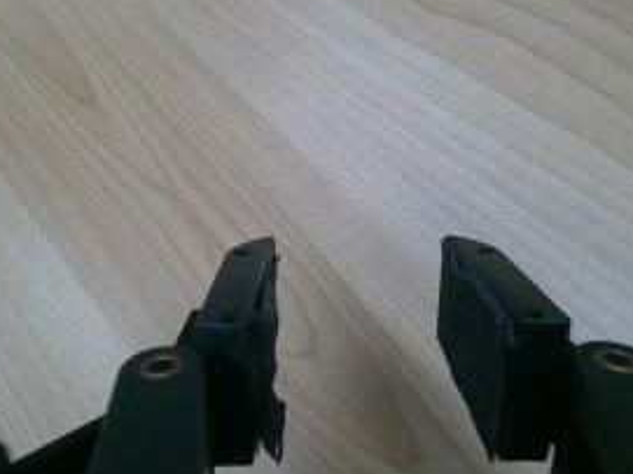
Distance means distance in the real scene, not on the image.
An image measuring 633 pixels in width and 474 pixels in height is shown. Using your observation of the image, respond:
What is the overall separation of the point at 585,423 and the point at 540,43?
141 millimetres

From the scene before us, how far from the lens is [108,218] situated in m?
0.158

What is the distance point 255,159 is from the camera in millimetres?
160

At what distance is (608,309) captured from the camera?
0.422ft

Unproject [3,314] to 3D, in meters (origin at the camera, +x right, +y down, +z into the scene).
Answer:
(-0.093, 0.023, 0.149)

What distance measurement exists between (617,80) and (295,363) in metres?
0.129

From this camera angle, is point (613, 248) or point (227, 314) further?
point (613, 248)

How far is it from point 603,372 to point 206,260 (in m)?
0.108

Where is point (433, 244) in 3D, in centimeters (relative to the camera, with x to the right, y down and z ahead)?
(3.2, 0.2, 14.1)

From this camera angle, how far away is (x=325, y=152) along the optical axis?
0.158 meters

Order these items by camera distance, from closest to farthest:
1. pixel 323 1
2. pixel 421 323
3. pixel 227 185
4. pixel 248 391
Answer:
pixel 248 391 < pixel 421 323 < pixel 227 185 < pixel 323 1

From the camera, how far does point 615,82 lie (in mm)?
155

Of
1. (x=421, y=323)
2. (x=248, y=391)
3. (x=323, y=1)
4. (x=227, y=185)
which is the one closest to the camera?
(x=248, y=391)

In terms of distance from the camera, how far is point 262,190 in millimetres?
155

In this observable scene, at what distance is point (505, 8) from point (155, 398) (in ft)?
0.558

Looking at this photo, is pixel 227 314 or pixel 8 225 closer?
pixel 227 314

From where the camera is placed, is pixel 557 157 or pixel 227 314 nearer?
pixel 227 314

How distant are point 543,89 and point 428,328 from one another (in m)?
0.085

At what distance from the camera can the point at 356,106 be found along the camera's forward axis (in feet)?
0.537

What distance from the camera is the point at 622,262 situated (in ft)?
0.436

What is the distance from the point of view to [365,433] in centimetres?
12.3

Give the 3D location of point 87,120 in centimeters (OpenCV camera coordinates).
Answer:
(-7.9, -4.0, 17.6)
